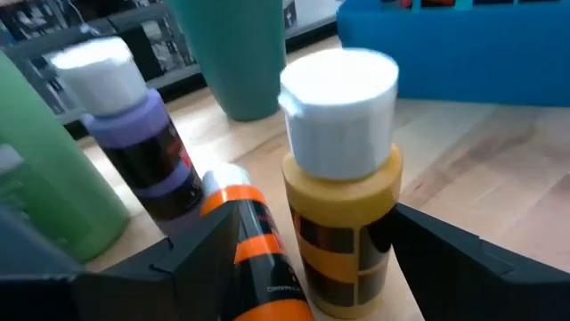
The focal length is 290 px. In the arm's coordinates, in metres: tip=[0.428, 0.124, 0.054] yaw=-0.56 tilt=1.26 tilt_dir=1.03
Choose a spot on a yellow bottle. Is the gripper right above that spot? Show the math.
Yellow bottle: pixel (355, 267)
Where the gripper would land: (314, 213)
Offset right in the picture ≈ 0.013 m
Offset up in the picture ≈ -0.020 m
Picture right, in the arm's axes = (cos(yaw), sin(yaw)) = (cos(-0.56), sin(-0.56)) = (0.847, -0.531)
Picture up, in the arm's axes = (-sin(yaw), cos(yaw)) = (0.531, 0.847)
Move = offset right * picture right + offset up * picture up = 0.013 * (0.847, -0.531) + (-0.020) * (0.531, 0.847) = (0.000, -0.024) m
Target = tip + move = (0.428, 0.124) + (0.000, -0.024) = (0.428, 0.100) m
Distance to move = sqrt(0.000^2 + (-0.024)^2) = 0.024 m
Lined up (within 0.02 m)? 0.024 >= 0.02, so no
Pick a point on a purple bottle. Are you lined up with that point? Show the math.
Purple bottle: pixel (142, 143)
Where the gripper would land: (314, 213)
Offset right in the picture ≈ -0.073 m
Offset up in the picture ≈ 0.031 m
Picture right, in the arm's axes = (cos(yaw), sin(yaw)) = (cos(-0.56), sin(-0.56)) = (0.847, -0.531)
Picture up, in the arm's axes = (-sin(yaw), cos(yaw)) = (0.531, 0.847)
Move = offset right * picture right + offset up * picture up = -0.073 * (0.847, -0.531) + 0.031 * (0.531, 0.847) = (-0.045, 0.065) m
Target = tip + move = (0.428, 0.124) + (-0.045, 0.065) = (0.383, 0.189) m
Distance to move = sqrt((-0.045)^2 + 0.065^2) = 0.079 m
Lined up (within 0.02 m)? 0.079 >= 0.02, so no
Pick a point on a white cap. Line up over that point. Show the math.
White cap: pixel (341, 125)
Where the gripper would land: (314, 213)
Offset right in the picture ≈ 0.005 m
Offset up in the picture ≈ -0.018 m (as if seen from straight overhead; perspective puts the point's pixel above the landing spot)
Picture right, in the arm's axes = (cos(yaw), sin(yaw)) = (cos(-0.56), sin(-0.56)) = (0.847, -0.531)
Picture up, in the arm's axes = (-sin(yaw), cos(yaw)) = (0.531, 0.847)
Move = offset right * picture right + offset up * picture up = 0.005 * (0.847, -0.531) + (-0.018) * (0.531, 0.847) = (-0.005, -0.018) m
Target = tip + move = (0.428, 0.124) + (-0.005, -0.018) = (0.423, 0.106) m
Distance to move = sqrt((-0.005)^2 + (-0.018)^2) = 0.019 m
Lined up before the move (within 0.02 m)? 0.019 < 0.02, so yes
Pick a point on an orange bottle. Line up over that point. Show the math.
Orange bottle: pixel (256, 236)
Where the gripper would land: (314, 213)
Offset right in the picture ≈ -0.023 m
Offset up in the picture ≈ 0.000 m
Picture right, in the arm's axes = (cos(yaw), sin(yaw)) = (cos(-0.56), sin(-0.56)) = (0.847, -0.531)
Picture up, in the arm's axes = (-sin(yaw), cos(yaw)) = (0.531, 0.847)
Move = offset right * picture right + offset up * picture up = -0.023 * (0.847, -0.531) + 0.000 * (0.531, 0.847) = (-0.019, 0.012) m
Target = tip + move = (0.428, 0.124) + (-0.019, 0.012) = (0.409, 0.136) m
Distance to move = sqrt((-0.019)^2 + 0.012^2) = 0.022 m
Lined up before the move (within 0.02 m)? 0.022 >= 0.02, so no
